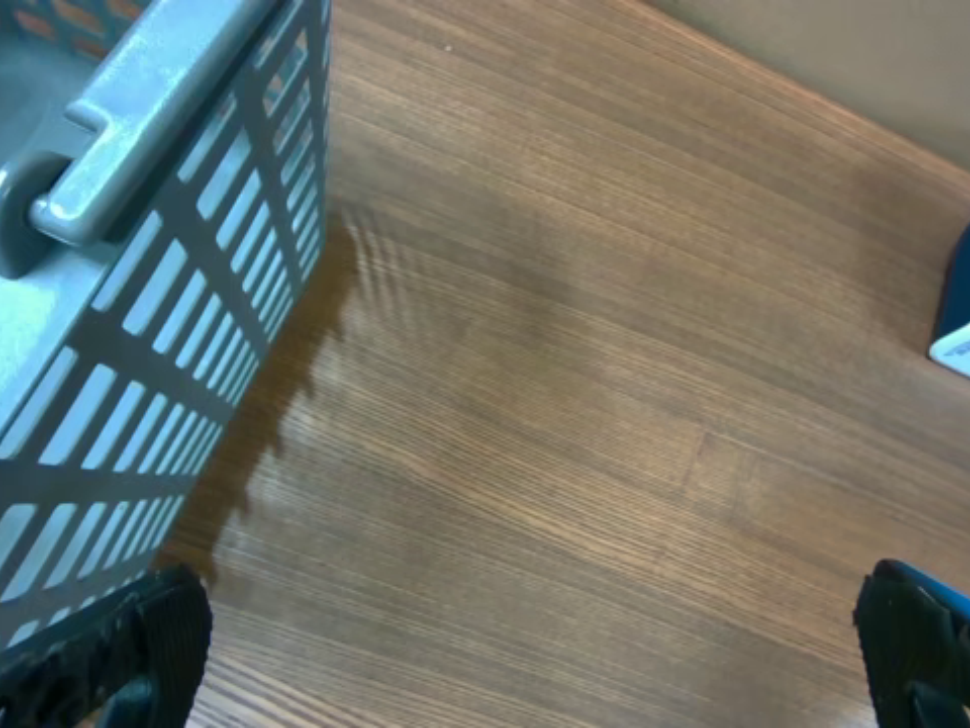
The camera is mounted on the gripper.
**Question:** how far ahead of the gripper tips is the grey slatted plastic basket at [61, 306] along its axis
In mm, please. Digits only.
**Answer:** 31

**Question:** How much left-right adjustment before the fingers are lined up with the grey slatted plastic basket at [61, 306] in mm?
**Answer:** 78 to the left

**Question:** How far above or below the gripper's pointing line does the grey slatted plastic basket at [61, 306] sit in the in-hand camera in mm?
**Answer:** 34 up

